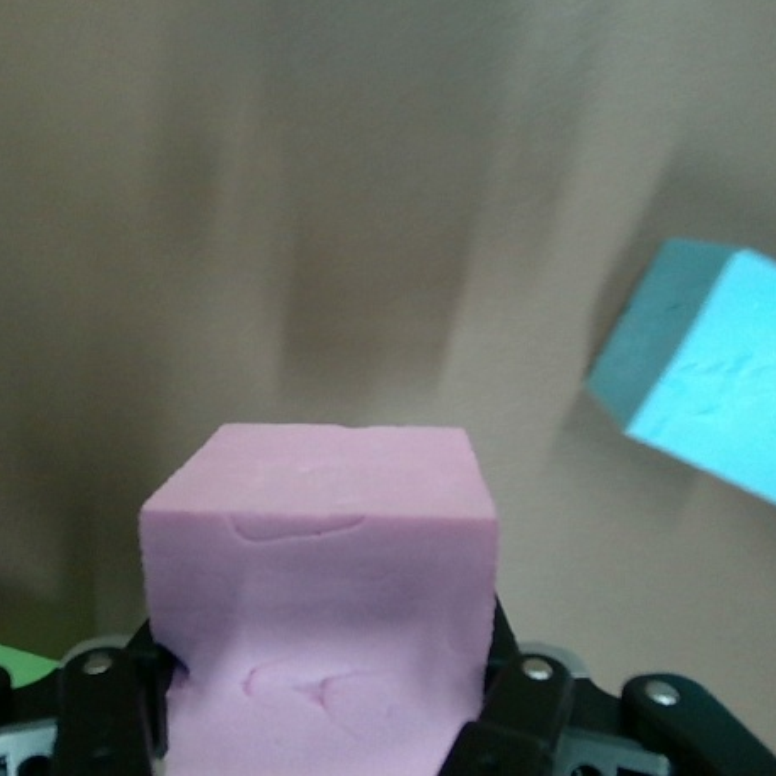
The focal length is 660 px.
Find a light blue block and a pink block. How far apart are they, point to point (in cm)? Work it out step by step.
Light blue block: at (739, 368), depth ~ 19.1 cm
Pink block: at (322, 556), depth ~ 11.3 cm
Difference across the image ~ 12.0 cm
Depth difference = 19.1 - 11.3 = 7.8 cm
Straight-line distance = sqrt(difference across the image**2 + depth difference**2) = sqrt(12.0**2 + 7.8**2) = 14.3 cm
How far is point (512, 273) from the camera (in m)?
0.25
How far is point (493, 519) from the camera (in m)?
0.11
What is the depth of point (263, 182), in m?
0.24
